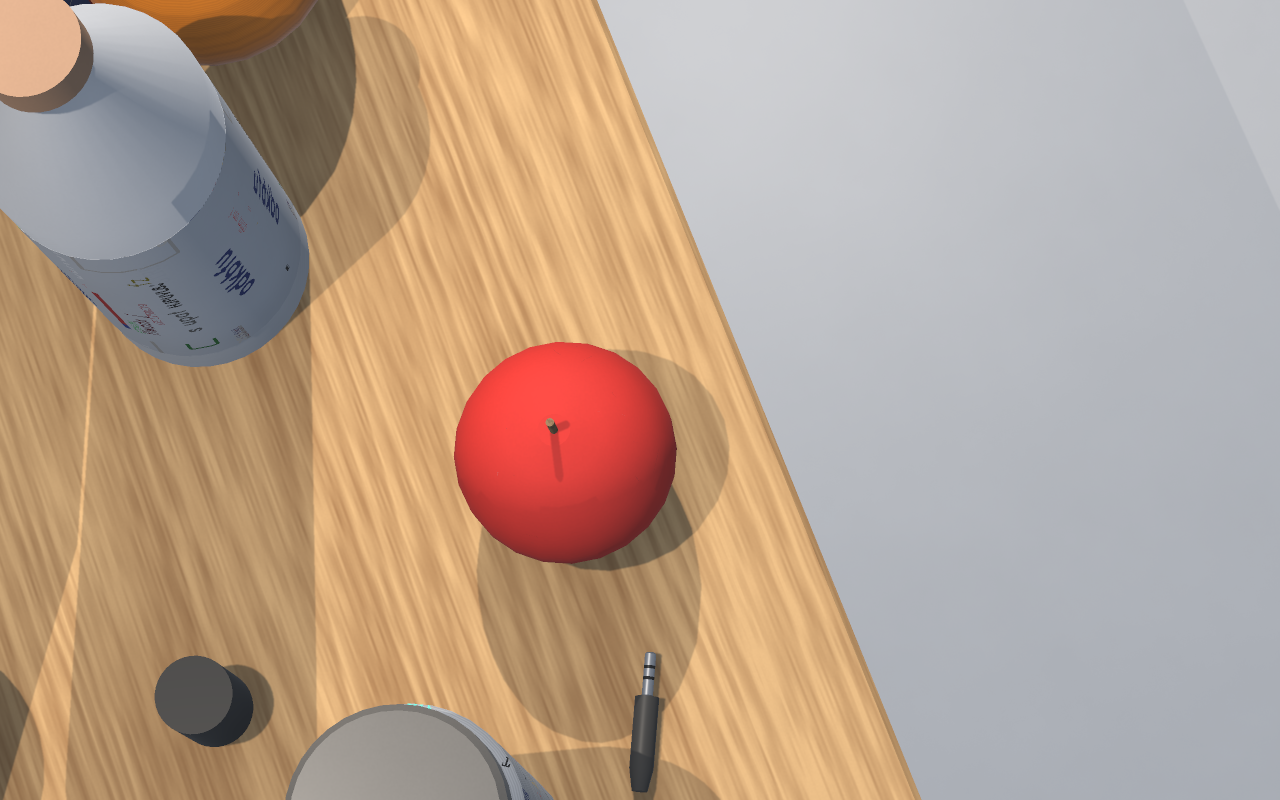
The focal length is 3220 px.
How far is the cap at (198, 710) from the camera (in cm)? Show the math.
Actual size ≈ 2.4 cm
Edge pixels: (184, 735), (223, 667)
Size in pixels = √((223 − 184)² + (735 − 667)²) = 78 px
Distance = focal length × actual size ÷ size in pixels = 3220 × 2.4 ÷ 78 = 99.1 cm
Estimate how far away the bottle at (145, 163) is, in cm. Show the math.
Actual size ≈ 6.8 cm
Edge pixels: (31, 240), (228, 108)
Size in pixels = √((228 − 31)² + (240 − 108)²) = 237 px
Distance = focal length × actual size ÷ size in pixels = 3220 × 6.8 ÷ 237 = 92.4 cm
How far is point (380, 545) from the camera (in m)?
1.022
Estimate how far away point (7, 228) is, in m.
1.057
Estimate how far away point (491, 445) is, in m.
0.966
